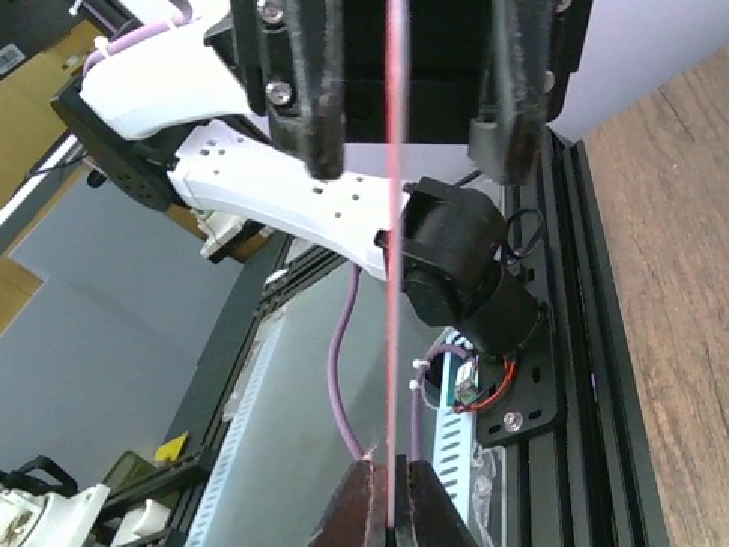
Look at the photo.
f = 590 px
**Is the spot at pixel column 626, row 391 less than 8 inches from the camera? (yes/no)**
no

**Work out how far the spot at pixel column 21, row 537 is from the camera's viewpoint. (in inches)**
32.4 inches

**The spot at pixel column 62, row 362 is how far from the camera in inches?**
115.9 inches

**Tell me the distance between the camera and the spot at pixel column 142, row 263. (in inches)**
127.5 inches

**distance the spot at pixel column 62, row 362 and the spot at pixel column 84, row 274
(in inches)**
18.2 inches

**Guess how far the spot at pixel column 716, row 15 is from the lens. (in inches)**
22.8 inches

